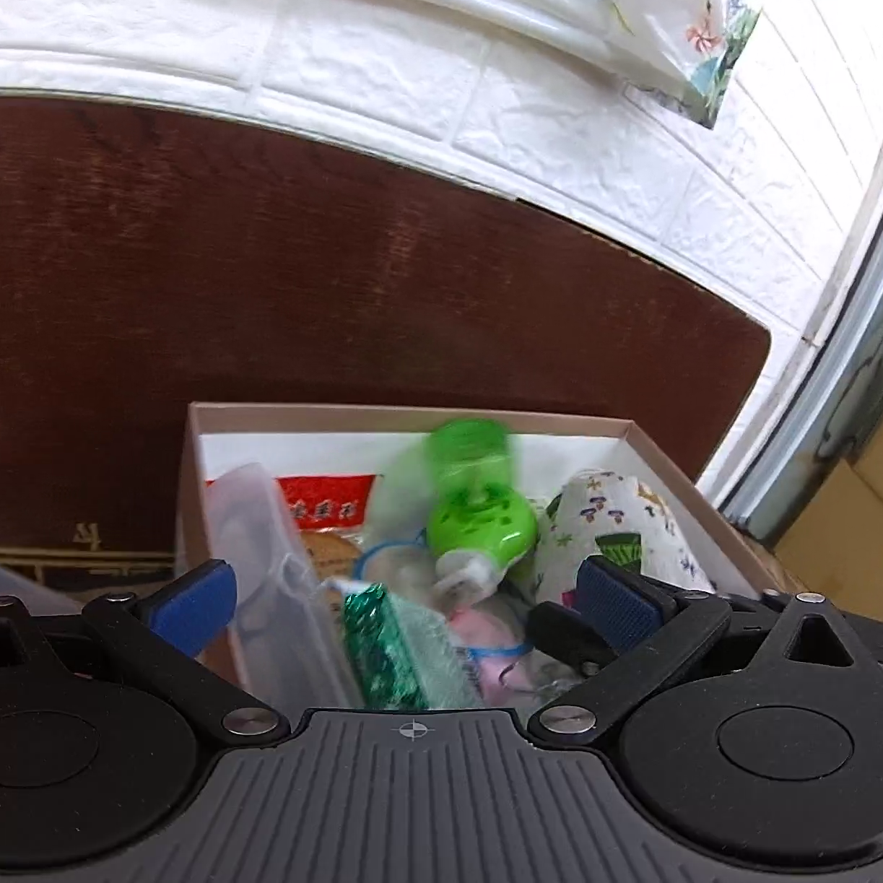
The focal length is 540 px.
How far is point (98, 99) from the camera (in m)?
0.141
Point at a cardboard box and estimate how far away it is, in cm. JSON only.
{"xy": [850, 549], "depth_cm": 86.1}
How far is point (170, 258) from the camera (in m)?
0.189
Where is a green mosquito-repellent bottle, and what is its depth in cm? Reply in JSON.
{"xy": [481, 525], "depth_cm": 26.9}
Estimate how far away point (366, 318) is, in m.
0.243
